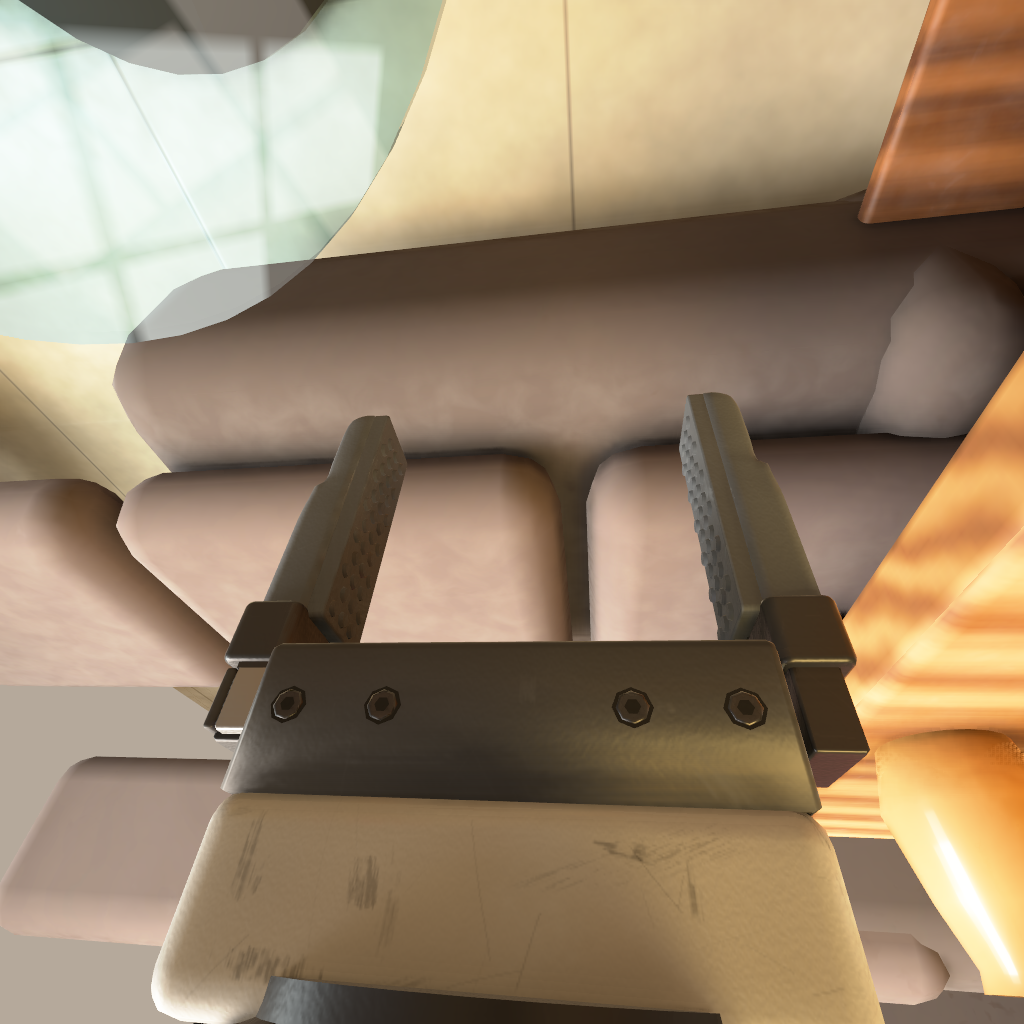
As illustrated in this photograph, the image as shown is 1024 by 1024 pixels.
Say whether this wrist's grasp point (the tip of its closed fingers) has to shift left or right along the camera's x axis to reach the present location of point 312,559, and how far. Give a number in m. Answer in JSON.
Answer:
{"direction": "left", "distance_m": 0.043}

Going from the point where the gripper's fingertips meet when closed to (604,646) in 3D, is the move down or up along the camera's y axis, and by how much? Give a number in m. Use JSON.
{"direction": "down", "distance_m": 0.037}

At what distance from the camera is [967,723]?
336mm

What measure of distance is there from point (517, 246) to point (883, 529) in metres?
0.522

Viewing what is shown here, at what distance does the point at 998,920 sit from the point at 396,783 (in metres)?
0.413

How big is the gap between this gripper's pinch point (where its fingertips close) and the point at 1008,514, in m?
0.208

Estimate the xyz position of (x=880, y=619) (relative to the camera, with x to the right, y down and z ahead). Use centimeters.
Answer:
(21.2, 6.2, 30.4)

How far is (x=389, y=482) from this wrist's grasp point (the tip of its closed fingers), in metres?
0.037

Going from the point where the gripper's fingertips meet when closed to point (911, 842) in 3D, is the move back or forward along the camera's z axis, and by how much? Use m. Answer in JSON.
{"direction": "forward", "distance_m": 0.206}

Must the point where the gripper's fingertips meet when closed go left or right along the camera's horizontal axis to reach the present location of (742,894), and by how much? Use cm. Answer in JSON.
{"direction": "right", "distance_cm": 1.6}

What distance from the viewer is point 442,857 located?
0.055 m

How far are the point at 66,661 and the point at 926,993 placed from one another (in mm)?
1450

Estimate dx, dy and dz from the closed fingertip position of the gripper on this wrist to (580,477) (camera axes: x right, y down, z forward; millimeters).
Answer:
(81, -24, 540)

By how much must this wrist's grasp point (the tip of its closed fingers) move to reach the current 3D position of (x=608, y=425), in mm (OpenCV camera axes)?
(104, -79, 474)

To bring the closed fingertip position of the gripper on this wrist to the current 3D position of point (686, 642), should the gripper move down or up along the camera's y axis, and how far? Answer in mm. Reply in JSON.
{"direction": "down", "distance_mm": 37}

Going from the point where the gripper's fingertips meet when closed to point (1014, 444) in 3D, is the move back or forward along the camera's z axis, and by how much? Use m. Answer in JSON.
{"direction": "forward", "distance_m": 0.076}

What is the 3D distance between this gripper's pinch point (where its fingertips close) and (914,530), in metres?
0.246

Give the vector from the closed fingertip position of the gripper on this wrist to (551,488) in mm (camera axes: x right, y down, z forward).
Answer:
(39, -7, 475)

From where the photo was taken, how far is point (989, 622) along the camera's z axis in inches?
9.69

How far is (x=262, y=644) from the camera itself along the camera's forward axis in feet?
0.279
